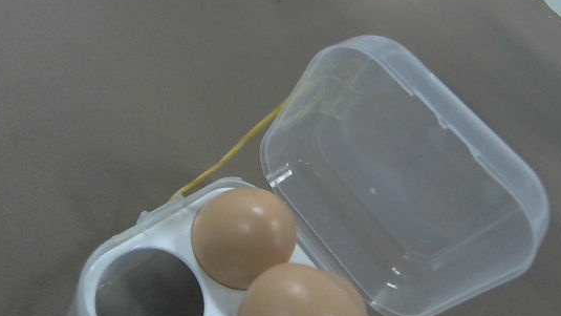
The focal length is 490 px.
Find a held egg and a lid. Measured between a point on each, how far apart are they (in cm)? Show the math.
Held egg: at (303, 300), depth ≈ 14.6 cm
Lid: at (408, 170), depth ≈ 21.9 cm
Gap across the image ≈ 5.8 cm
Depth gap = 21.9 − 14.6 = 7.3 cm
Total distance = √(gap across the image² + depth gap²) = √(5.8² + 7.3²) = 9.3 cm
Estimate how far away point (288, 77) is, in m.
0.38
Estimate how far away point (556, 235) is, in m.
0.41
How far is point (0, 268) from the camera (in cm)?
19.2
